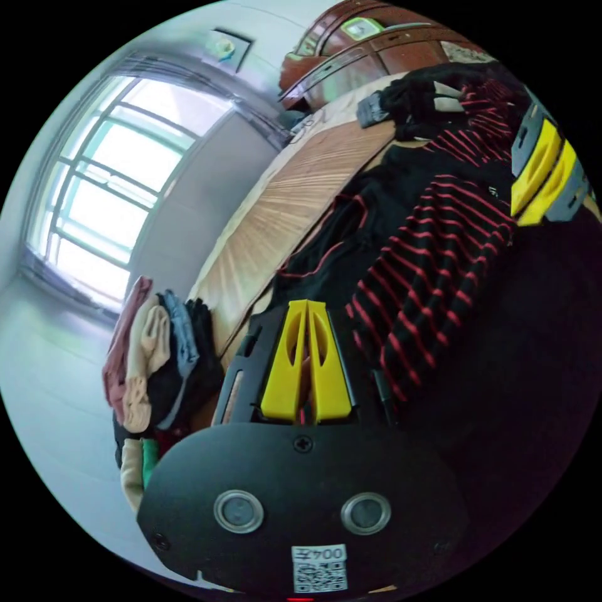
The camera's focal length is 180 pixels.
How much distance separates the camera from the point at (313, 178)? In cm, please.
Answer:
approximately 41.8 cm
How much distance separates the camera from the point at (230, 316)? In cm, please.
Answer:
approximately 44.2 cm
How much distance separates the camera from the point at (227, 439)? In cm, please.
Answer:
approximately 4.4 cm
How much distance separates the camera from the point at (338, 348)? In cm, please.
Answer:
approximately 8.6 cm
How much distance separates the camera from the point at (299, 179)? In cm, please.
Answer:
approximately 49.2 cm
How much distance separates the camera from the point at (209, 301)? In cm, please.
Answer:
approximately 66.6 cm
